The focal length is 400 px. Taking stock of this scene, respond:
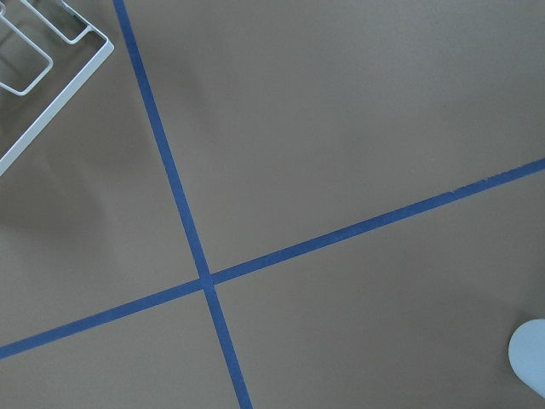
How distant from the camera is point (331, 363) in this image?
0.341 meters

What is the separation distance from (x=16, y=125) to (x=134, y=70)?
4.71 inches

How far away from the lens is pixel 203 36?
1.244ft

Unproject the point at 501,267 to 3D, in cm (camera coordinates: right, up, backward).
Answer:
(20.2, -5.4, -35.0)

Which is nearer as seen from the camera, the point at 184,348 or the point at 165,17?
the point at 184,348

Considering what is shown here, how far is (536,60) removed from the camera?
0.374 m

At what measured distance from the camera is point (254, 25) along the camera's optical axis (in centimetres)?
38.0

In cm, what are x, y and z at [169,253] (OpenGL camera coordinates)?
(-9.3, -4.2, -35.4)

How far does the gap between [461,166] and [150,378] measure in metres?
0.334

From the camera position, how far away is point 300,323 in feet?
1.132

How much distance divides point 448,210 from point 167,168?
0.845 feet

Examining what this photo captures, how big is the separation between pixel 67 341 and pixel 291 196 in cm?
23.4

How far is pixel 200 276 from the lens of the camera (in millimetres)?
351

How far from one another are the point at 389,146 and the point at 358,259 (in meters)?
0.107

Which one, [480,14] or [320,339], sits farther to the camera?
[480,14]

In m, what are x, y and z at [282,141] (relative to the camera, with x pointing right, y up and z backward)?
(0.009, 0.060, -0.366)

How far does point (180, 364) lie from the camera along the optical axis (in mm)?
342

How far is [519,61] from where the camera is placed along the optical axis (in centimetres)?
37.4

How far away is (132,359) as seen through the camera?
1.124 feet

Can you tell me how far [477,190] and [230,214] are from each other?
225 millimetres

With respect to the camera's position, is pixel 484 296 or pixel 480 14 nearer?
pixel 484 296
